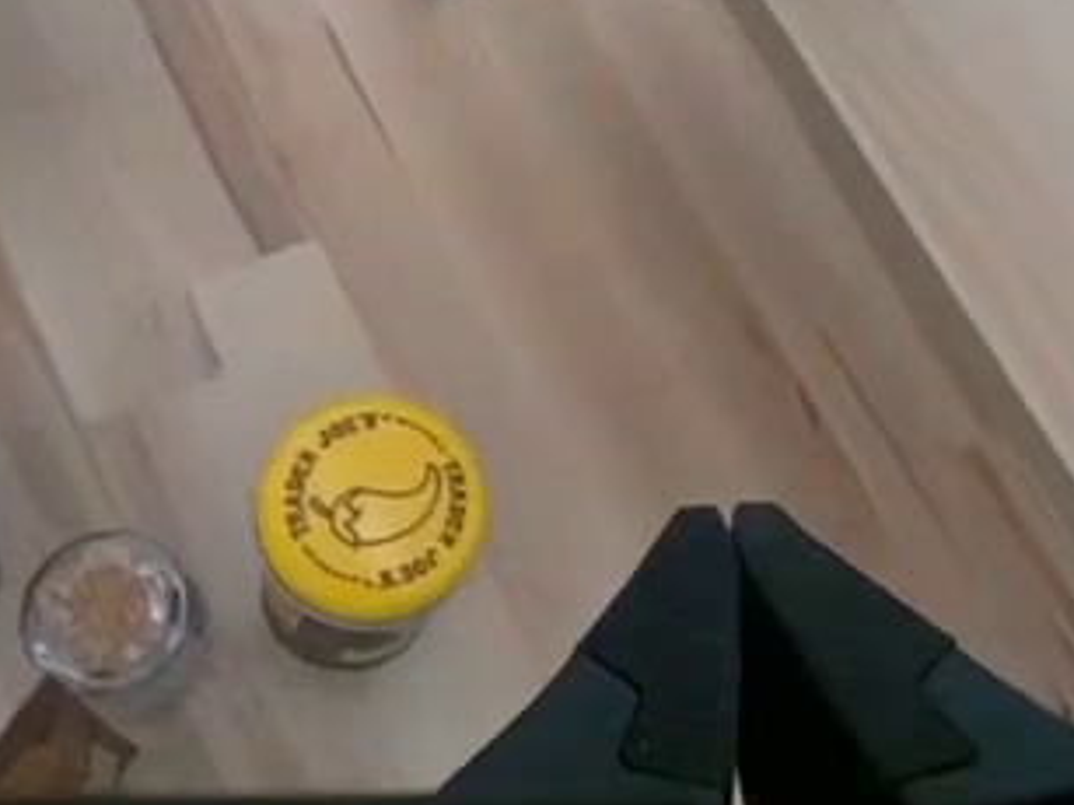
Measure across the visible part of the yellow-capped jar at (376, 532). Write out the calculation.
True size: about 4.6 cm
Endpoints: (260, 532), (484, 532)
Apparent size = 484 - 260 = 224 px
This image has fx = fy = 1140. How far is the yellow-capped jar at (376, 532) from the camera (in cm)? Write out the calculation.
Distance = focal length * true size / apparent size = 1140 * 4.6 / 224 = 23.4 cm
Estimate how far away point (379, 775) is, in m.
0.323
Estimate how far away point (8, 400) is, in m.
0.330
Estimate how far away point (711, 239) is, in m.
0.418
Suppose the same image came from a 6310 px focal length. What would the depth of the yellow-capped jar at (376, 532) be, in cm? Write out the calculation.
Distance = focal length * true size / apparent size = 6310 * 4.6 / 224 = 129.6 cm
